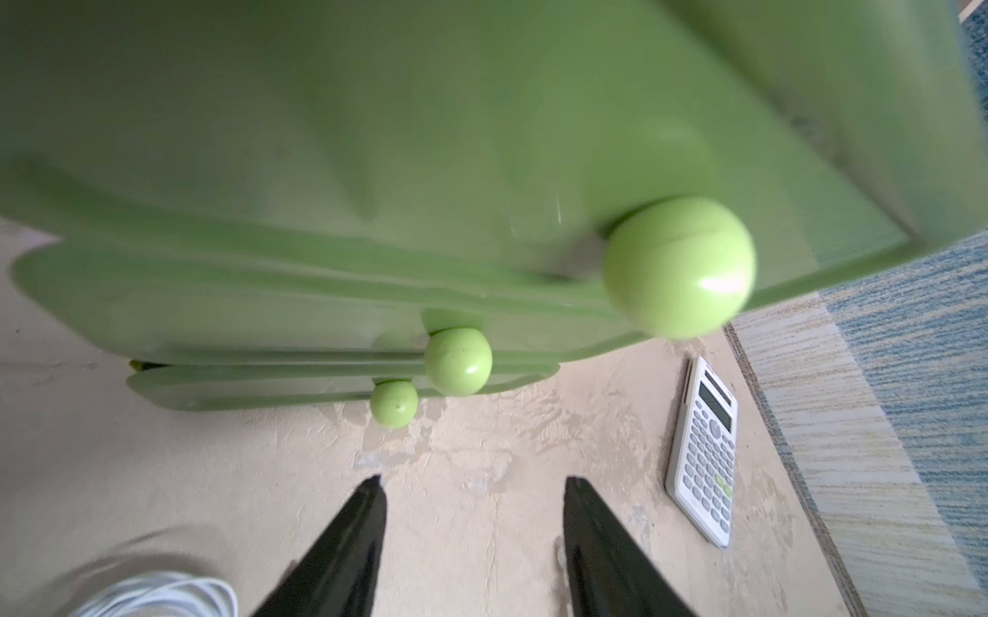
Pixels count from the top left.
Q1. Cropping steadily from the right border, which object starts losing pixels first: the calculator or the round green knob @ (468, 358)?
A1. The calculator.

Q2. To shift a zoomed-in viewing window from the calculator over to the round green knob, would the window move left or right?
A2. Left.

Q3. Sorting by position in the frame with the lowest in the image listed first, which of the calculator or the round green knob comes first?
A3. The calculator.

Q4. If a flash went off at the camera, which object would its light reach first, the calculator or the round green knob?
A4. The round green knob.

Q5. Would the calculator need a longer hook than the round green knob to pull it in to the camera?
A5. Yes.

